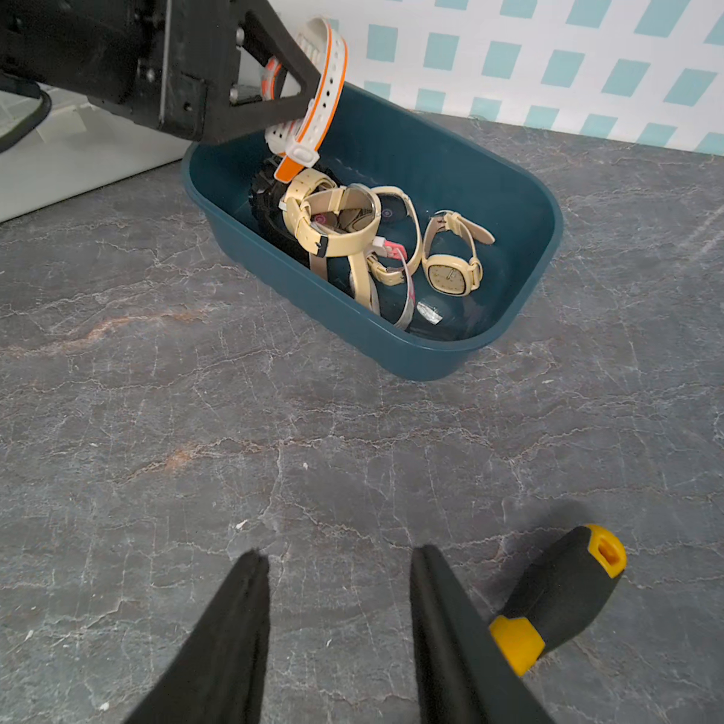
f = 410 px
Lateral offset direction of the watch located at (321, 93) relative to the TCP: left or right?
left
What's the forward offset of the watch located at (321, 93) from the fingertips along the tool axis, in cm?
19.5
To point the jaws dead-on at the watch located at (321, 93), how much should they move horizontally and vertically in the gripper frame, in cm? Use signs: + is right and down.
[-1.0, -10.6]
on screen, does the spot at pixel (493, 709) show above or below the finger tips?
below
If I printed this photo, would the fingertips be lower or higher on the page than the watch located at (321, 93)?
lower
